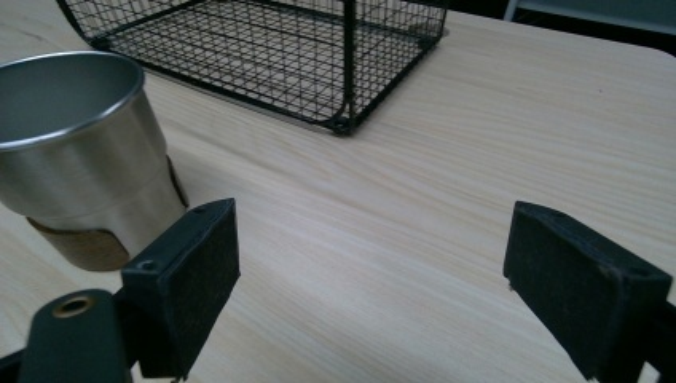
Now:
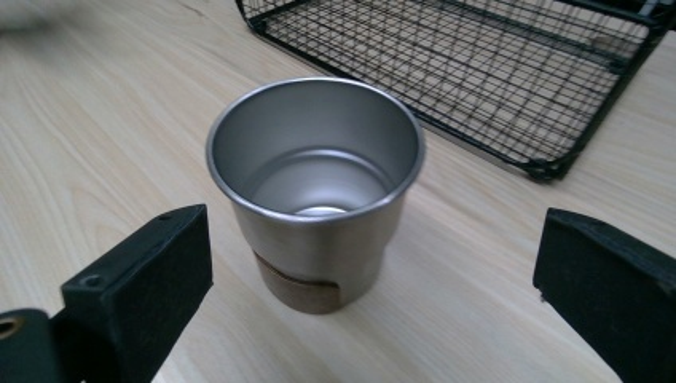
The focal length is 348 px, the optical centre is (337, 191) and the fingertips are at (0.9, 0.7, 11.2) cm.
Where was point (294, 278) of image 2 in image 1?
[62, 230]
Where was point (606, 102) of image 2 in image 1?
[405, 69]
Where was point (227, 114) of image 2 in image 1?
out of view
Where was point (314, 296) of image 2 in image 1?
[90, 246]
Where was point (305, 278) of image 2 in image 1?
[69, 227]
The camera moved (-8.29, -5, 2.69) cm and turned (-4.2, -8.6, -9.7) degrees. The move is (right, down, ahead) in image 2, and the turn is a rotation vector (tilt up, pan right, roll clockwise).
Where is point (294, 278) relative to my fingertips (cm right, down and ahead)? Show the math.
Match in image 1: (62, 230)
Lens distortion: small
With the camera's turn undone = (62, 230) rotated by (4.2, 8.6, 9.7) degrees = (138, 164)
Shift in x = 138 - 294 = -156 px
Pixels from centre = 138 - 337 = -199 px
Depth = (focal length * move right - pixels from centre * move ahead) / shift = (348 * (-8.29) - (-199) * 2.69) / (-156) = (-2884.92 - (-535.31)) / (-156) = -2349.61 / (-156) = 15.1 cm
Right of the camera = (x - centre x) * depth / focal length = (294 - 337) * 15.1 / 348 = -1.9 cm
Down from the camera = (y - centre y) * depth / focal length = (278 - 191) * 15.1 / 348 = 3.8 cm
From the fingertips = (right, down, depth) - fingertips = (-1.9, 3.8, 15.1) - (0.9, 0.7, 11.2) = (-2.8, 3.1, 3.9) cm
Between the fingers? no
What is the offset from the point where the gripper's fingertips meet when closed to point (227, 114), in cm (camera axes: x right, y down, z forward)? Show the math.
Match in image 1: out of view, so can't triangulate
Estimated depth ~ 13.7 cm
Right of the camera = (x - centre x) * depth / focal length = (227 - 337) * 13.7 / 348 = -4.3 cm
Down from the camera = (y - centre y) * depth / focal length = (114 - 191) * 13.7 / 348 = -3.0 cm
From the fingertips = (right, down, depth) - fingertips = (-4.3, -3.0, 13.7) - (0.9, 0.7, 11.2) = (-5.2, -3.7, 2.5) cm
Between the fingers? no
